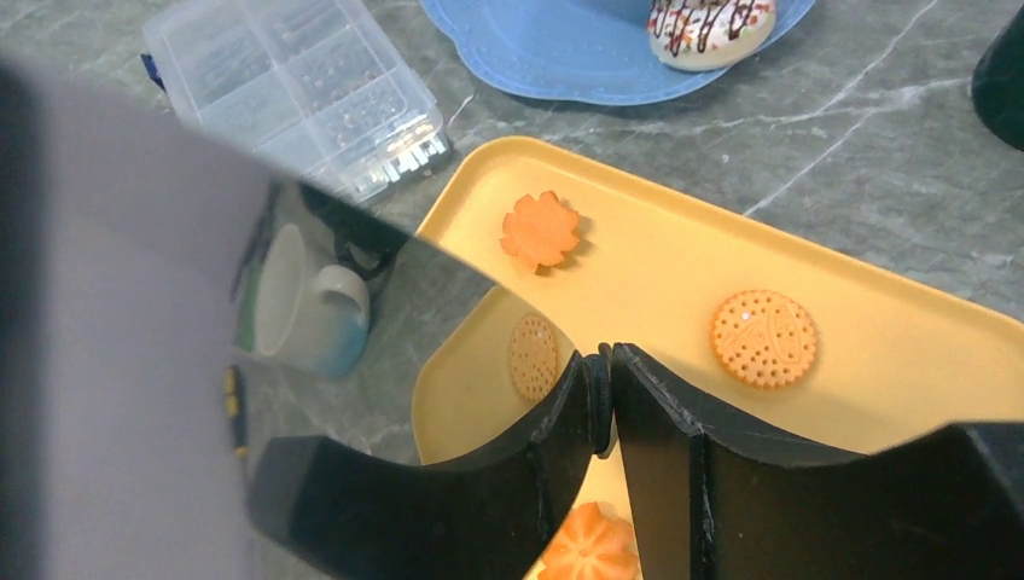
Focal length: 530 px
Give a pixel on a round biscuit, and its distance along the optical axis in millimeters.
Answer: (764, 340), 246 mm
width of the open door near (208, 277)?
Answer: I can't find the open door in this picture.
